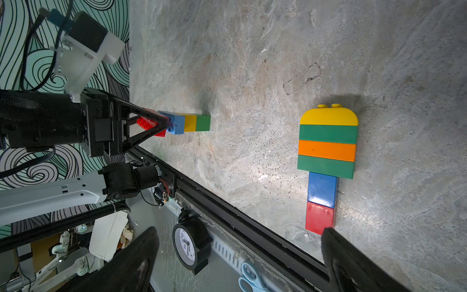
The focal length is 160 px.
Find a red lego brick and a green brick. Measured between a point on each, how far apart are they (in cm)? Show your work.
Red lego brick: at (320, 214), depth ≈ 21.4 cm
Green brick: at (339, 168), depth ≈ 19.6 cm
Difference in the image plane ≈ 6.0 cm
Depth difference = 21.4 - 19.6 = 1.8 cm
Total distance = sqrt(difference in the image plane^2 + depth difference^2) = sqrt(6.0^2 + 1.8^2) = 6.3 cm
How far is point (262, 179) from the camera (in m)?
0.299
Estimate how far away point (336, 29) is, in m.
0.212
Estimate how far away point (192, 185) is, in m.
0.439
